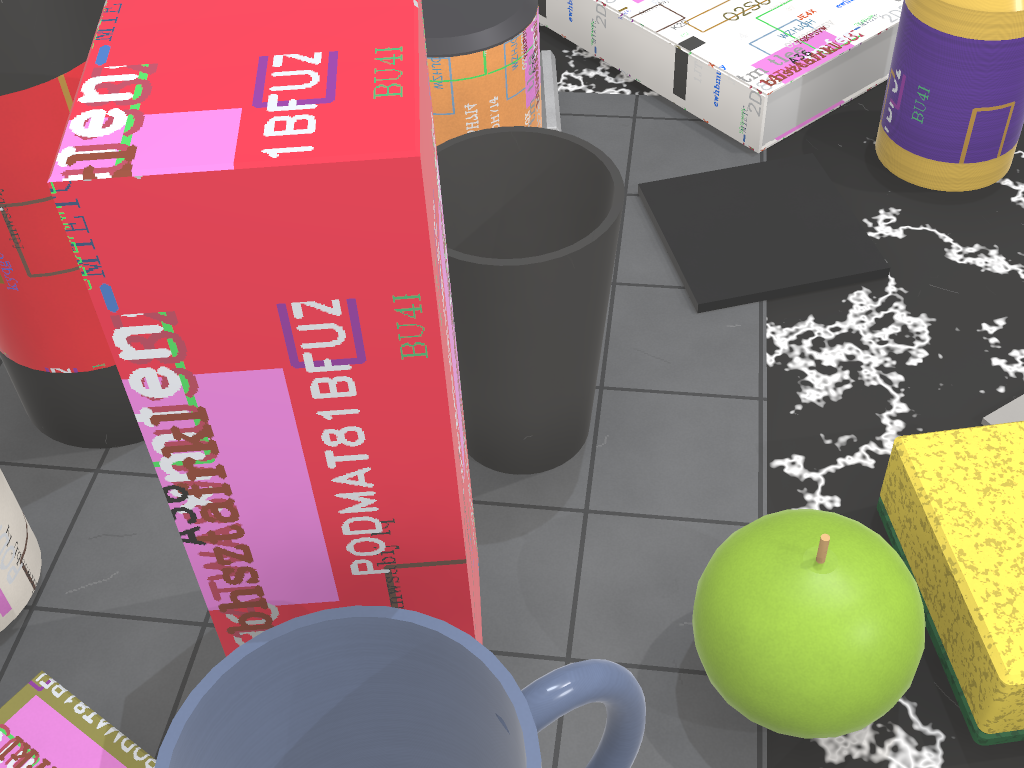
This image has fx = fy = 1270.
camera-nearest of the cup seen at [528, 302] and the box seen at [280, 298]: The box
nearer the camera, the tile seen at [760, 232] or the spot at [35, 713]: The spot at [35, 713]
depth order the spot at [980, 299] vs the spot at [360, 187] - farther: The spot at [980, 299]
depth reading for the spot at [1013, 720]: 36.3 centimeters
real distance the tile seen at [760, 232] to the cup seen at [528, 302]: 18.4 centimeters
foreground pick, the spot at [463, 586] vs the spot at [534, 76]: The spot at [463, 586]
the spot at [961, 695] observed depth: 37.9 centimeters
